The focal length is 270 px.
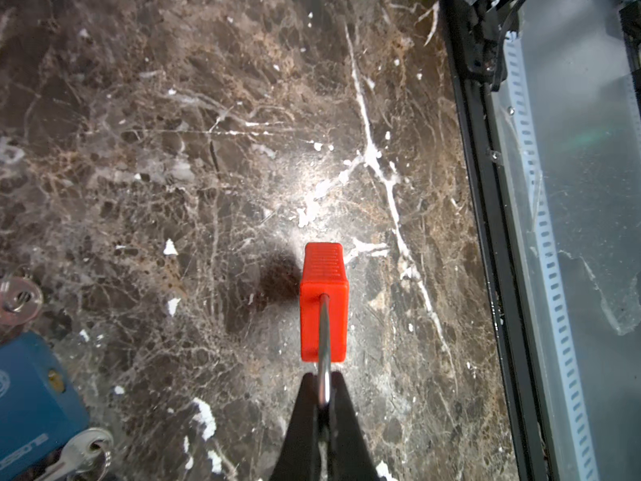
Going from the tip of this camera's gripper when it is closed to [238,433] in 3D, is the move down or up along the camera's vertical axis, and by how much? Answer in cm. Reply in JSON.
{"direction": "down", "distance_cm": 5.1}

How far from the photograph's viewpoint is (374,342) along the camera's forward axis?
0.195 m

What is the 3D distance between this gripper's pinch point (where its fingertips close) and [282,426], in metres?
0.089

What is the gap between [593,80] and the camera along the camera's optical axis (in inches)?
15.92

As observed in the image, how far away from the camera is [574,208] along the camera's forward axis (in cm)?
33.7

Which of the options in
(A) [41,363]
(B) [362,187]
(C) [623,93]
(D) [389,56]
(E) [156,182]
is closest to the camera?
(A) [41,363]

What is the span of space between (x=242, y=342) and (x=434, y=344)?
0.499ft

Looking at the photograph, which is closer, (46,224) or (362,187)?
(46,224)

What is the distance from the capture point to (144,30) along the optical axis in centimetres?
14.9

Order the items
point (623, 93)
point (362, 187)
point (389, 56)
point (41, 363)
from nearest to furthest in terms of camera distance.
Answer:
point (41, 363), point (362, 187), point (389, 56), point (623, 93)

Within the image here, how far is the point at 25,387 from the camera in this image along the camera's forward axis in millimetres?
107

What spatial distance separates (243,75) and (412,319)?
202mm

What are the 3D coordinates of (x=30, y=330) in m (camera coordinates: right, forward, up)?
(-0.127, 0.120, -0.037)

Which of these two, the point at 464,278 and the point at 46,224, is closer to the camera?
the point at 46,224

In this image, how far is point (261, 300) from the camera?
16.3cm

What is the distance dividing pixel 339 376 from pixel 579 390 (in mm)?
366

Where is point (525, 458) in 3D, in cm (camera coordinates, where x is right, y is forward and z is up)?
(19.2, 25.7, -19.0)

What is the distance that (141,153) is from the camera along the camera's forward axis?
143 millimetres

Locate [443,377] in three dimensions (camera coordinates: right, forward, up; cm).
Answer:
(10.0, 22.1, -10.3)

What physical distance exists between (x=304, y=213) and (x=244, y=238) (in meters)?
0.042

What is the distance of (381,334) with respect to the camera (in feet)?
0.652

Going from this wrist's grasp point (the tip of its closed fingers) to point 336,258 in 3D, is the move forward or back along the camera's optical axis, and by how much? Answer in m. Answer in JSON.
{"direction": "forward", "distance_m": 0.036}

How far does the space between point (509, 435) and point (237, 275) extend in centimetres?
27.9

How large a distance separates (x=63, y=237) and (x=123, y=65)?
89 millimetres

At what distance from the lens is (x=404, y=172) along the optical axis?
22.3cm

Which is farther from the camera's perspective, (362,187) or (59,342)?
(362,187)

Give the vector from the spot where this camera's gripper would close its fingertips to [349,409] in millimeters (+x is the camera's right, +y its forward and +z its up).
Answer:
(8, -20, 4)
